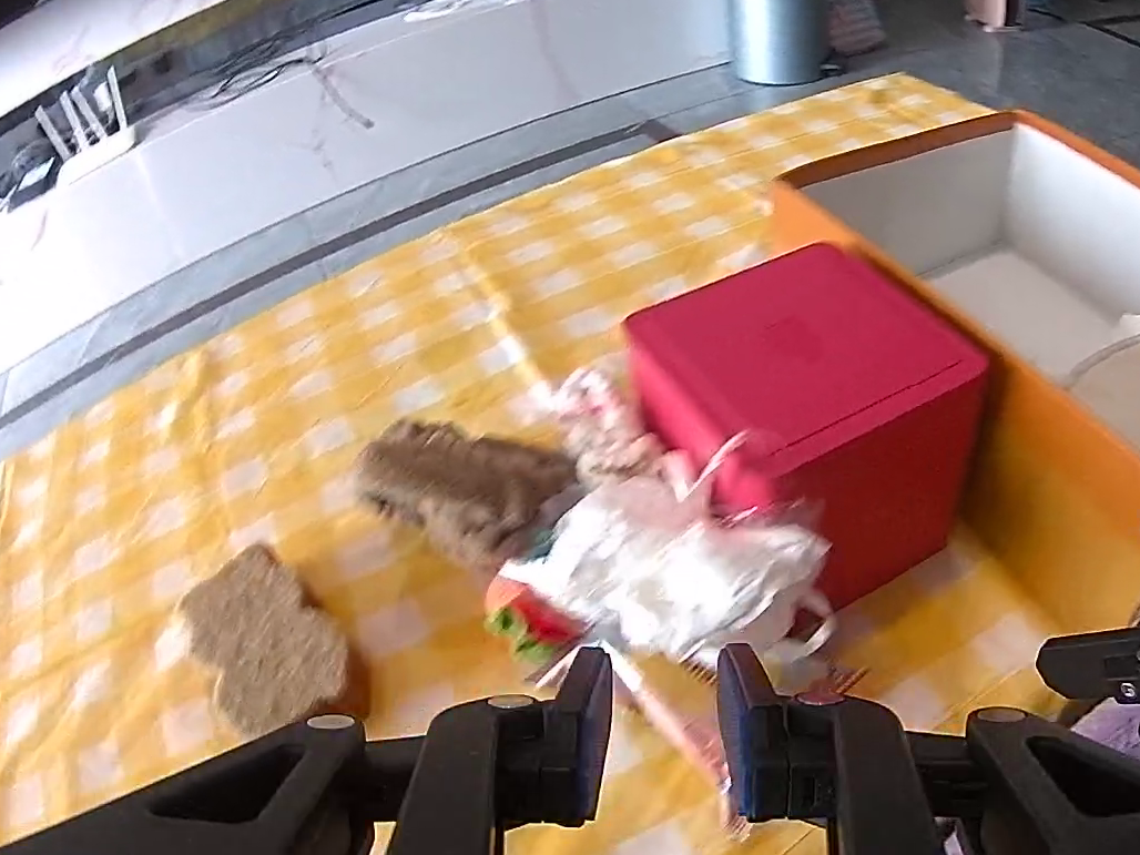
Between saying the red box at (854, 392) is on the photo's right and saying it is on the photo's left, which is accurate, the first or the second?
the first

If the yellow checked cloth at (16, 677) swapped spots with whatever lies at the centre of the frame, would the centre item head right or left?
left

